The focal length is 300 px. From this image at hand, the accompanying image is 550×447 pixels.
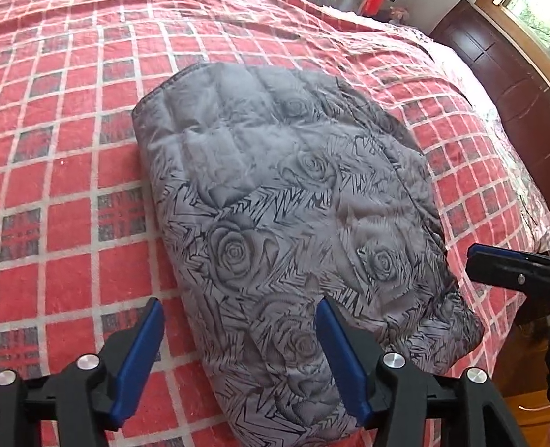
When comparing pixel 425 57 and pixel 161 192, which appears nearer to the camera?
pixel 161 192

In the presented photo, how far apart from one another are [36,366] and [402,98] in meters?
0.63

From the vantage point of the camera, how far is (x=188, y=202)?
18.4cm

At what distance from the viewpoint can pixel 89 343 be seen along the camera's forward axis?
174mm

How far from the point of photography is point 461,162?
1.467 ft

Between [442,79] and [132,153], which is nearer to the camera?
[132,153]

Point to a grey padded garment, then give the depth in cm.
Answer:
(289, 194), 18.0 cm

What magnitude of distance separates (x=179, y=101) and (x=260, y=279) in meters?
0.16

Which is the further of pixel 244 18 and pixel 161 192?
pixel 244 18

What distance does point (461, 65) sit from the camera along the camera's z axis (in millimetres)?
1619

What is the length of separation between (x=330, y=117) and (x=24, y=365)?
1.000ft

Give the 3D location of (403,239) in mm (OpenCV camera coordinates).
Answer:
(88, 10, 193)

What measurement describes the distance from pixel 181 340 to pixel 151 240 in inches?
3.26

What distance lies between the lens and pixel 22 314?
161 mm

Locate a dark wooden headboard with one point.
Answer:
[510, 85]

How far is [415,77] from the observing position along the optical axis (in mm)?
504

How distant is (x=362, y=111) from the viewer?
0.25m

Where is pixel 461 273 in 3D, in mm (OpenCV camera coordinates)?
(284, 74, 389)

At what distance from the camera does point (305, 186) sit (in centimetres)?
18.4
